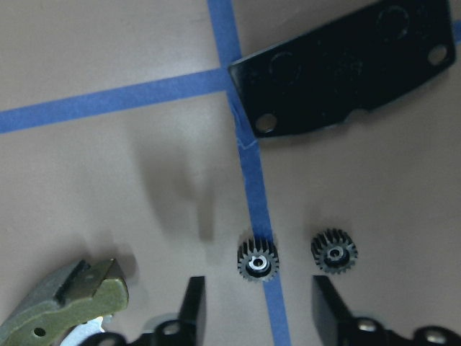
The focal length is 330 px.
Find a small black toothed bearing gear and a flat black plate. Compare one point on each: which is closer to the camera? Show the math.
Small black toothed bearing gear: at (258, 259), depth ~ 17.5 cm
Flat black plate: at (346, 68), depth ~ 13.8 cm
Comparison: 13.8 < 17.5
Answer: flat black plate
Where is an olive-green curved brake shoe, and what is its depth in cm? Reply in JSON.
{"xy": [65, 311], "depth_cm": 16.8}
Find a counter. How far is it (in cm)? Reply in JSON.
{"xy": [109, 187], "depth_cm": 16.7}
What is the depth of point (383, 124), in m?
0.16
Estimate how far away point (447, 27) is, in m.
0.13
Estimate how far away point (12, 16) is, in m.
0.14
